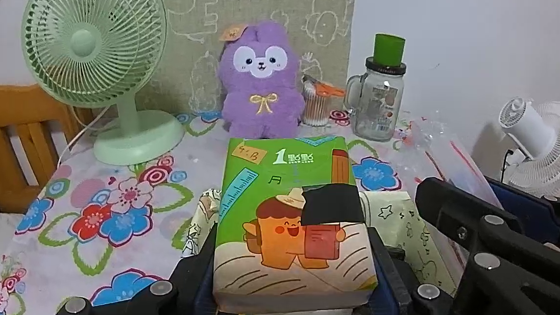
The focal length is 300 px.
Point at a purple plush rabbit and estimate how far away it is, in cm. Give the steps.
Position in the image: (262, 85)
Edges: (220, 84), (300, 76)
Size in the image = sqrt((300 - 220)**2 + (84 - 76)**2) = 80 px
Actual size ~ 14.0 cm
Distance = focal length * actual size / size in the image = 300 * 14.0 / 80 = 52.5 cm
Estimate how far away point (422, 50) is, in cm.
61.2
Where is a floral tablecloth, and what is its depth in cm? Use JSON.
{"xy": [58, 252], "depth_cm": 27.5}
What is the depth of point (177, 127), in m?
0.517
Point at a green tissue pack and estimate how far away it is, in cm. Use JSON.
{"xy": [294, 232], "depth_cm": 9.7}
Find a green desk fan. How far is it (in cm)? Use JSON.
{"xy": [93, 46], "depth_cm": 29.8}
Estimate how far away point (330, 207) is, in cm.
10.5
